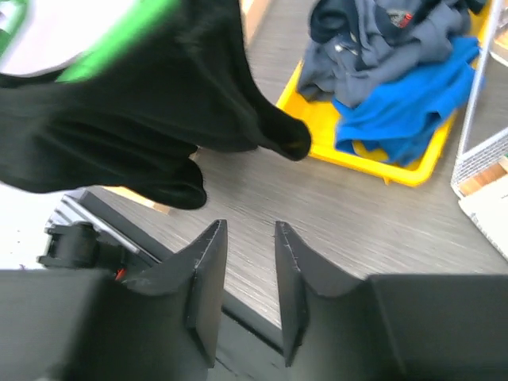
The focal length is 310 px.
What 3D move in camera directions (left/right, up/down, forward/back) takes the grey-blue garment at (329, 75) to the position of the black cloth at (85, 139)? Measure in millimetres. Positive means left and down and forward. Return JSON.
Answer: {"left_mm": 221, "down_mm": 142, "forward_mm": -276}
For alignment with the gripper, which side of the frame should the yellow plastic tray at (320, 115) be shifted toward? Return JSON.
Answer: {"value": "left"}
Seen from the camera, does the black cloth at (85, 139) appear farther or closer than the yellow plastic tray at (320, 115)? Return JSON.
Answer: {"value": "closer"}
